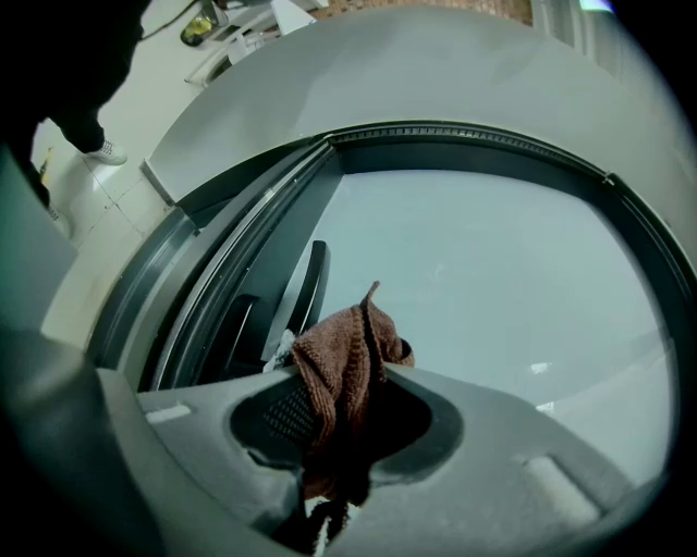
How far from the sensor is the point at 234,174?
414 millimetres

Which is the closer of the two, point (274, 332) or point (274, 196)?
point (274, 332)

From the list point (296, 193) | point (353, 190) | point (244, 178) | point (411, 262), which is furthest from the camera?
point (244, 178)

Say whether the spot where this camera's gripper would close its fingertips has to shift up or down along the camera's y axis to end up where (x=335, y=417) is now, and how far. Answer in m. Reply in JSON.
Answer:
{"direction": "down", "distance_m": 0.018}

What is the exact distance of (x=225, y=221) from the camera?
0.13 m

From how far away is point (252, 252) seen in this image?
0.14m

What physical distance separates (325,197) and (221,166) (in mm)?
518

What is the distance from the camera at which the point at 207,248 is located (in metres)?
0.11

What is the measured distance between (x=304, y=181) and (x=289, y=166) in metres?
0.03

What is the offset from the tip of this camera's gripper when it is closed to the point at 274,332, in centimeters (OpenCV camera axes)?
(-6.2, -0.3, 3.2)

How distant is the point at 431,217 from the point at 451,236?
4.4cm

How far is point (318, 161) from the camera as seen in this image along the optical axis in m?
0.24

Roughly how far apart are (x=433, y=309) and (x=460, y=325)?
26mm

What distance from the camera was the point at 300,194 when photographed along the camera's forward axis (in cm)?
20.5

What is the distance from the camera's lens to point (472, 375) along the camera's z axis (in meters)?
0.09

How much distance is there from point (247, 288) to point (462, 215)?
273 mm

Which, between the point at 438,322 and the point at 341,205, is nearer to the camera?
the point at 438,322

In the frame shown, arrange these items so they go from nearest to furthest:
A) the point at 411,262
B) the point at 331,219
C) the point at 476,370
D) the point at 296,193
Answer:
1. the point at 476,370
2. the point at 411,262
3. the point at 296,193
4. the point at 331,219

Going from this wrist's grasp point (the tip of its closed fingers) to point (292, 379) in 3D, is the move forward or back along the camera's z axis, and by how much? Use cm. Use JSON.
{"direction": "back", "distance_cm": 3.7}

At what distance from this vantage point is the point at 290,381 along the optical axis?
0.07 m

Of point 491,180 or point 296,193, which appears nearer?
point 296,193

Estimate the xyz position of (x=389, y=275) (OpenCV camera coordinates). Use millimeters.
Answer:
(38, -2, 159)

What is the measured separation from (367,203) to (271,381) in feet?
0.83

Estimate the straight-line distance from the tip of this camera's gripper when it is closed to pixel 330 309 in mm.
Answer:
49

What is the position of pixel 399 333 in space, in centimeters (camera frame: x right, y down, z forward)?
(3.9, 4.5, 12.4)

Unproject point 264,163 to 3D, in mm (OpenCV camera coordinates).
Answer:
(-245, -324, 381)

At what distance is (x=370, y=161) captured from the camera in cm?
30.8
